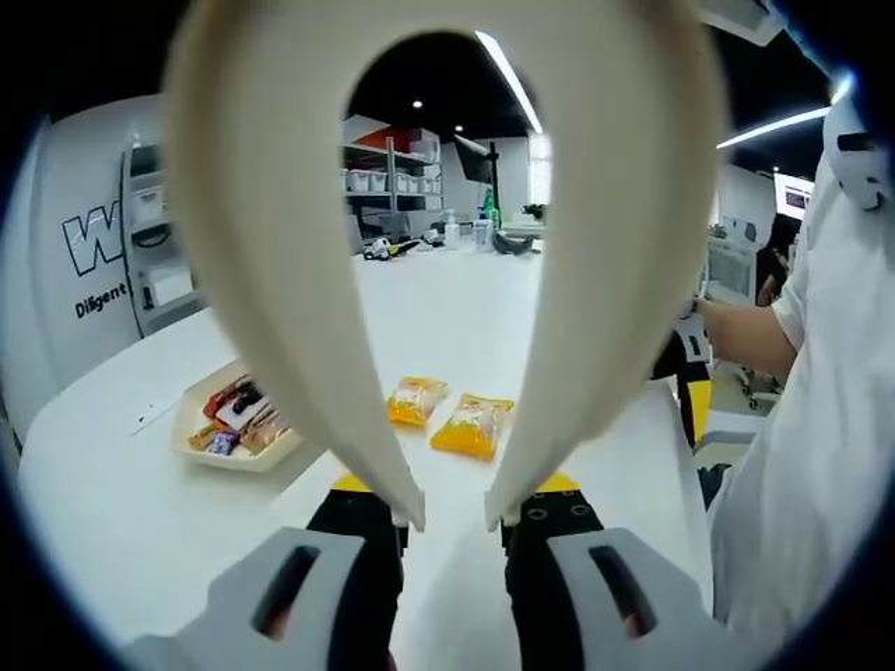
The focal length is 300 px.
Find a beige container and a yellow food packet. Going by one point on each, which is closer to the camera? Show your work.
Beige container: pixel (259, 464), depth ≈ 17.0 cm
Yellow food packet: pixel (414, 399), depth ≈ 25.7 cm
Depths: 17.0 < 25.7
Closer to the camera: beige container
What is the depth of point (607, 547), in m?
0.048
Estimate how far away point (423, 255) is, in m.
1.216
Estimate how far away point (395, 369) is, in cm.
34.5
